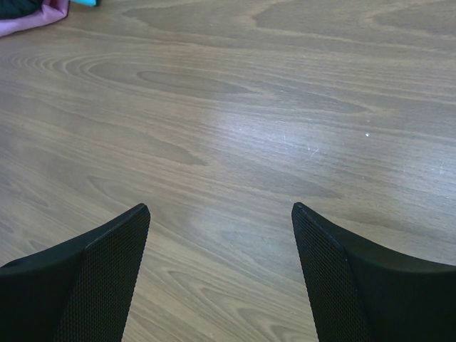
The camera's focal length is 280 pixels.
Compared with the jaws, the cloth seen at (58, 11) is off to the left.
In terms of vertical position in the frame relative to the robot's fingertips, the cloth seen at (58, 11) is further up.
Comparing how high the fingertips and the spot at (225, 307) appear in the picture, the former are higher.
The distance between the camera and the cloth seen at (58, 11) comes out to 40.5cm.
